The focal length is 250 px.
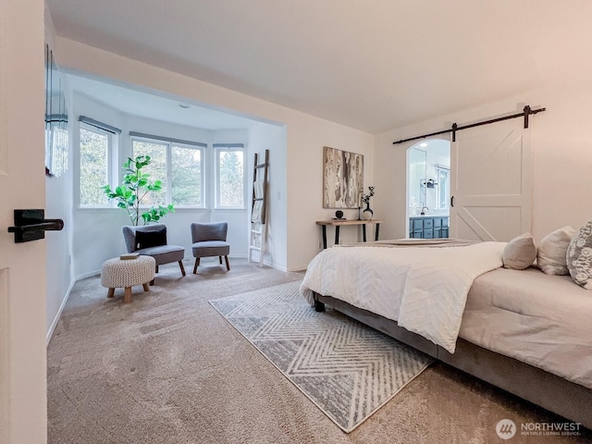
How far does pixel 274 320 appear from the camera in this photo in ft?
7.22

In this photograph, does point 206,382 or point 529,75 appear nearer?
point 206,382

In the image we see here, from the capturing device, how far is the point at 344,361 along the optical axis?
1.61 m

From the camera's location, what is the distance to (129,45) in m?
2.37

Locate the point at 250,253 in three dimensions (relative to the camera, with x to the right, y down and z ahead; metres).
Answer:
(-0.84, 0.59, 4.59)

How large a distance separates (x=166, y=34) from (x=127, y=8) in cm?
32

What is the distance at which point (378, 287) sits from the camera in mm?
1717

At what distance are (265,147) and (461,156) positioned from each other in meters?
3.14

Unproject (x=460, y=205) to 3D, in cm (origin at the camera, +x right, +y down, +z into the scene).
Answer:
(257, -25, 392)

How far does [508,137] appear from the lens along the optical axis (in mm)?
3426

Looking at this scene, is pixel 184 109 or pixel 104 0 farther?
pixel 184 109

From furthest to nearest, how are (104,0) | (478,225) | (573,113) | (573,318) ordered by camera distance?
(478,225) > (573,113) > (104,0) > (573,318)

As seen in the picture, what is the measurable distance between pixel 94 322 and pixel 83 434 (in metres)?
1.35

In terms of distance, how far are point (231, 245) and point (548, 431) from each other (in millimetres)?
4699

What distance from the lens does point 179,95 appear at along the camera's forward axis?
2877 mm

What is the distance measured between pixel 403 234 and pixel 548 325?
12.1ft

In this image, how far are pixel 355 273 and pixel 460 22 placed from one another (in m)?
2.20

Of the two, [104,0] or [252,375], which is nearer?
[252,375]

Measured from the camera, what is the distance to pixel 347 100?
3.51 metres

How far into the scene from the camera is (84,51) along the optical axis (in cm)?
237

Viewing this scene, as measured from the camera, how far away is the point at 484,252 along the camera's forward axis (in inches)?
71.6

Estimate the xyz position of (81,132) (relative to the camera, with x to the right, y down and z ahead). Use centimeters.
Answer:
(-313, -131, 366)

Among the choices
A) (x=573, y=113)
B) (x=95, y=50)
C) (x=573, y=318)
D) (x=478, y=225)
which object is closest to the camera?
(x=573, y=318)
